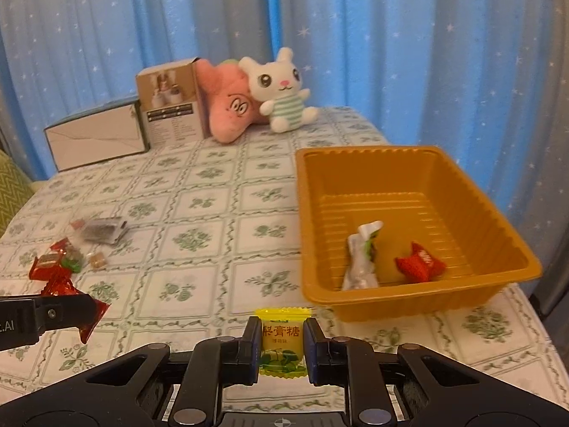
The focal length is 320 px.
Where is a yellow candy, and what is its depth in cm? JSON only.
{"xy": [282, 340], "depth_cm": 13.2}
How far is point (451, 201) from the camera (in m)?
0.361
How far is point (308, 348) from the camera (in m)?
0.109
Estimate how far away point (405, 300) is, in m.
0.245
